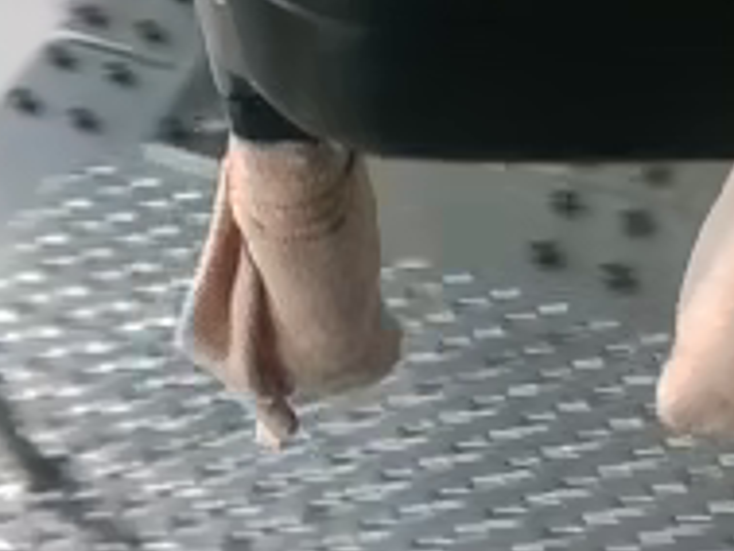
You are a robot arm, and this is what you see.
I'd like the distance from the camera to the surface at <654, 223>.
about 0.477 m
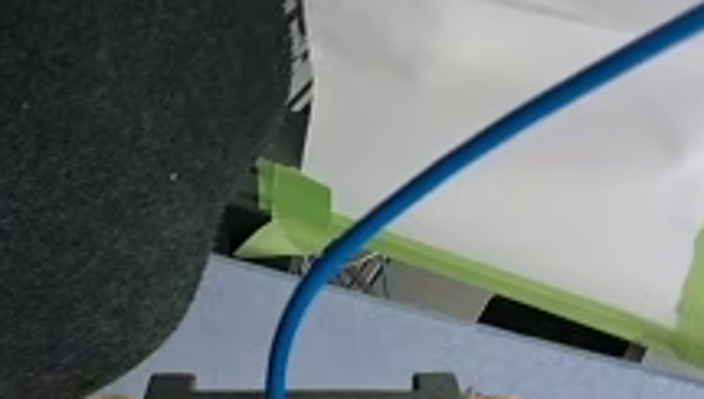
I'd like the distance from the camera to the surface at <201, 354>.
about 0.773 m
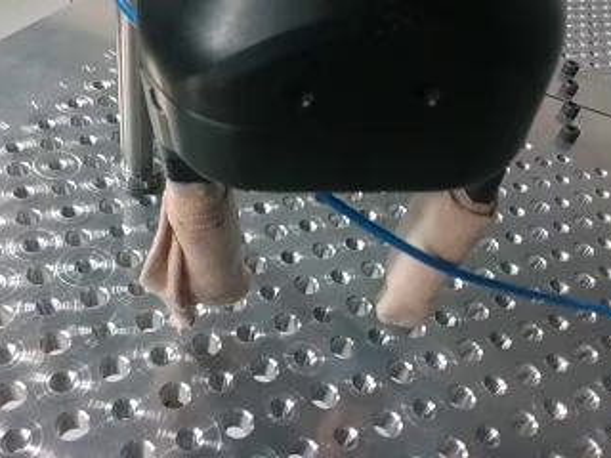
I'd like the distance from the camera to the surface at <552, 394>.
about 0.194 m
